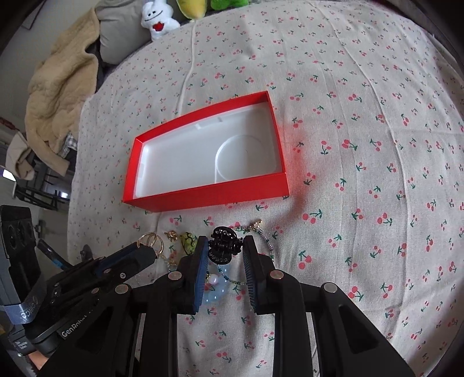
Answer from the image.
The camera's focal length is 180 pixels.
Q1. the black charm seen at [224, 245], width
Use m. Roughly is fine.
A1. 0.02

